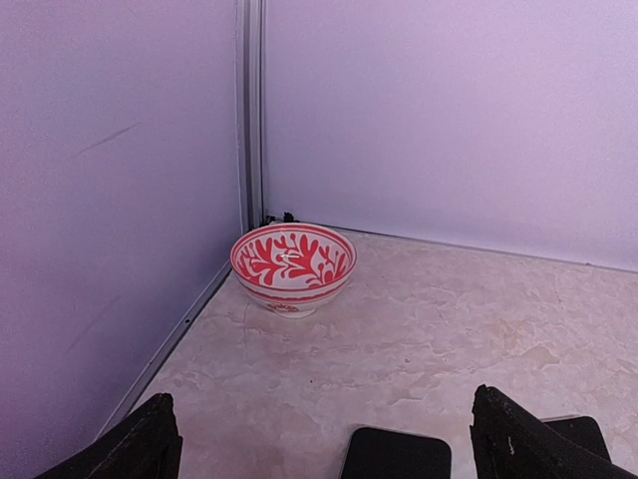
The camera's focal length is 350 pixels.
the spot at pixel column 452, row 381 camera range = 0.260 m
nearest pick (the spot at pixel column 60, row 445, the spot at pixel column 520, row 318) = The spot at pixel column 60, row 445
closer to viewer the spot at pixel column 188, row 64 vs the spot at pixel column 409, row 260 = The spot at pixel column 188, row 64
